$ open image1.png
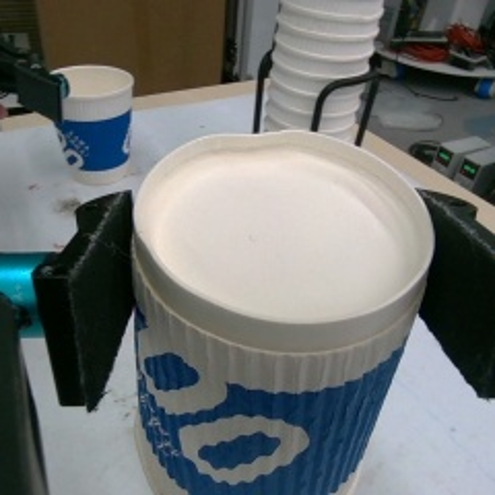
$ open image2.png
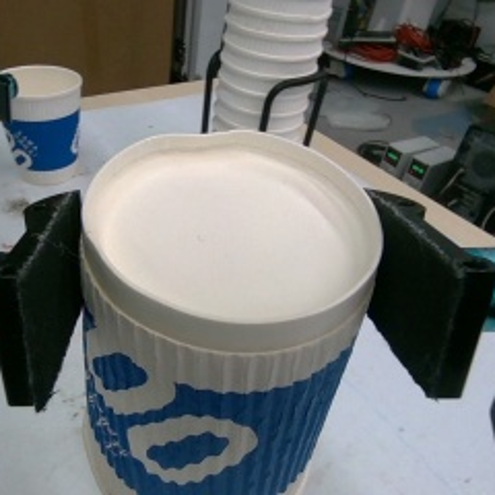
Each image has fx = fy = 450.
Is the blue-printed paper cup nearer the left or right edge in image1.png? Left
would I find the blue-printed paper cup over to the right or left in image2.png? Left
